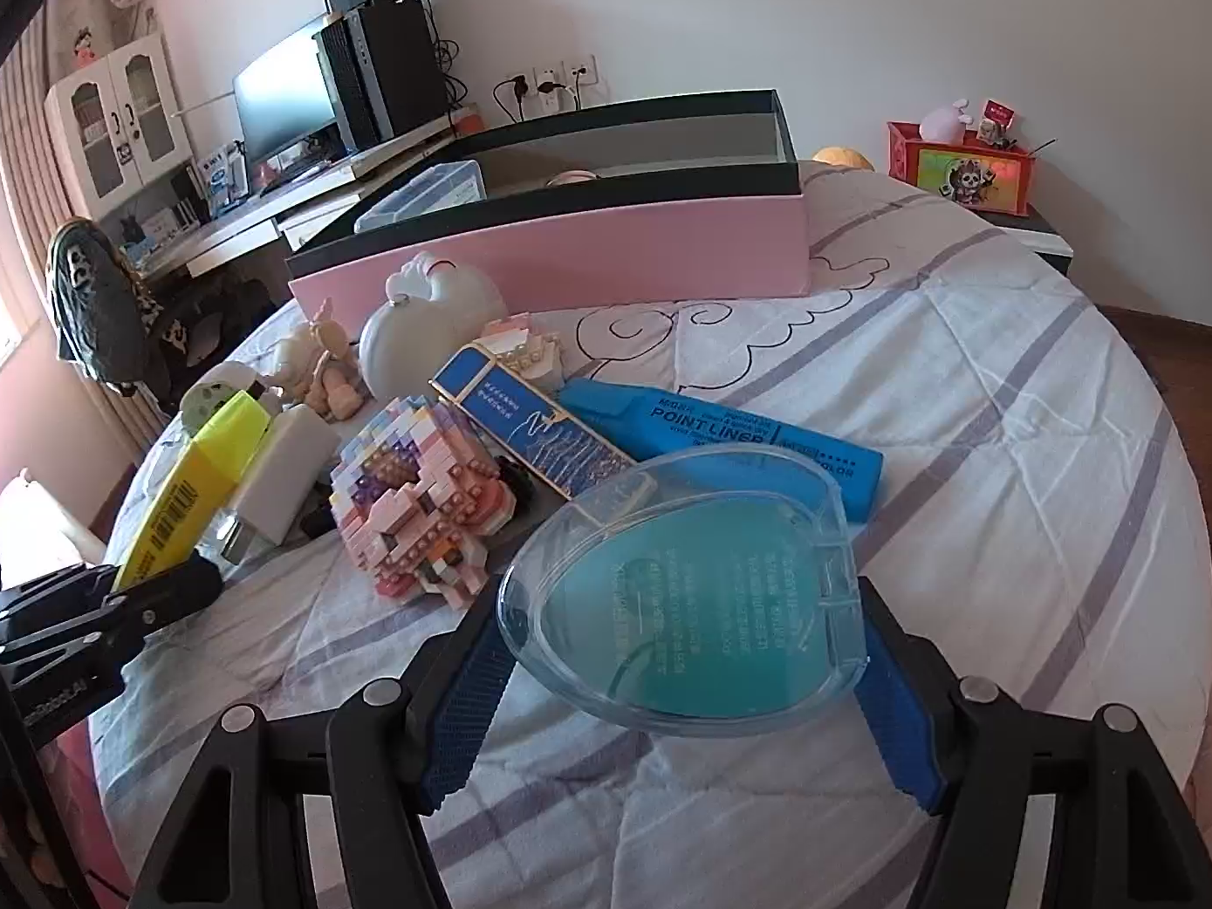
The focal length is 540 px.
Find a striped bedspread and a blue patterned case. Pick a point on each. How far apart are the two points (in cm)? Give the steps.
Striped bedspread: at (991, 420), depth ≈ 15.1 cm
Blue patterned case: at (529, 420), depth ≈ 15.1 cm
Offset in the image plane ≈ 14.4 cm
Depth offset = 15.1 - 15.1 = 0.0 cm
Total distance = √(offset in the image plane² + depth offset²) = √(14.4² + 0.0²) = 14.4 cm
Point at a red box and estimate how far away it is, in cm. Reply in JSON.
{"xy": [964, 169], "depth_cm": 95.8}
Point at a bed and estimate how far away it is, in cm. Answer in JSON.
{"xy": [657, 339], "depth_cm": 20.9}
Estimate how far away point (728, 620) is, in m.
0.096
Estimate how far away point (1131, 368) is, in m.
0.159
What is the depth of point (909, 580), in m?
0.120
